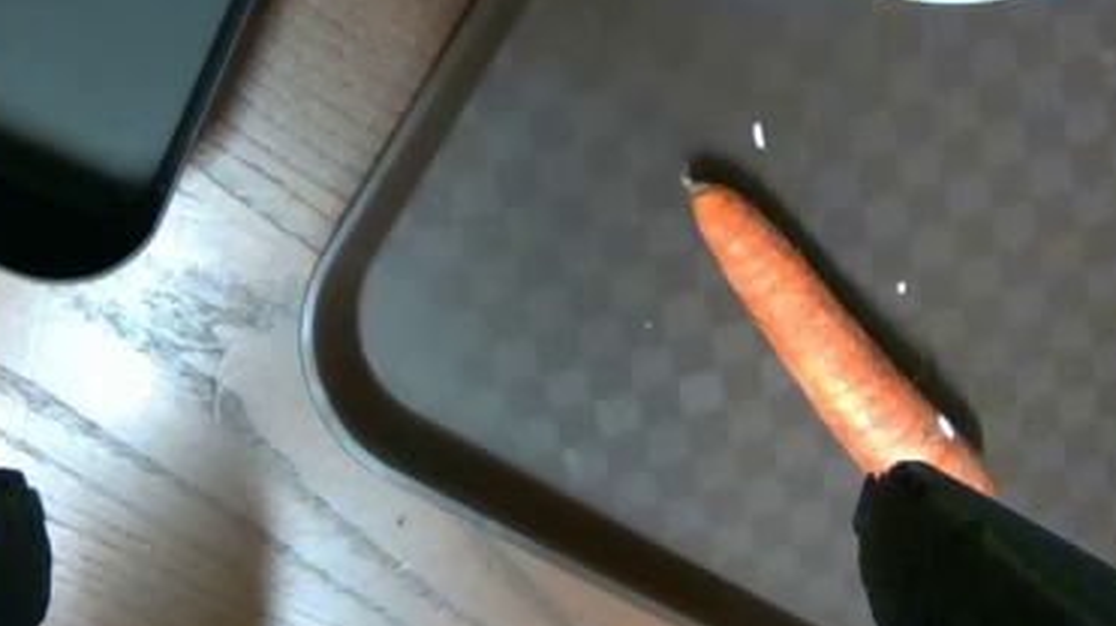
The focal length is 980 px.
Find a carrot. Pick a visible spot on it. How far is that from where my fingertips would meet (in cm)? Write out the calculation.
Where the fingertips would meet: at (439, 520), depth ≈ 9.5 cm
Carrot: at (891, 428), depth ≈ 26.4 cm
Ahead = object depth − fingertip depth = 26.4 − 9.5 = 16.9 cm
Right of the fingertips ≈ 12.1 cm
Down from the fingertips ≈ 3.5 cm
Distance = √(ahead² + right² + down²) = √(16.9² + 12.1² + 3.5²) = 21.1 cm
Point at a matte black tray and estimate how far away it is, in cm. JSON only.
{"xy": [1078, 167], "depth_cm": 27.8}
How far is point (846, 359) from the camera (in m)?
0.262
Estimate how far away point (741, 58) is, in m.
0.265
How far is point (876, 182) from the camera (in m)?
0.275
